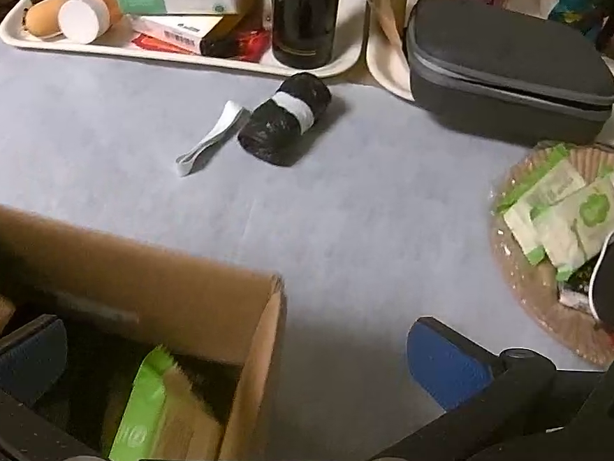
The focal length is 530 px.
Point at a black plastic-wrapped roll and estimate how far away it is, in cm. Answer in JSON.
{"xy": [272, 136], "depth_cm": 43.4}
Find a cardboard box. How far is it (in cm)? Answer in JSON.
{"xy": [221, 313], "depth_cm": 22.0}
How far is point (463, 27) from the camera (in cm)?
44.6
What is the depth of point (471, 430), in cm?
6.5
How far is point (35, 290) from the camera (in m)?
0.250
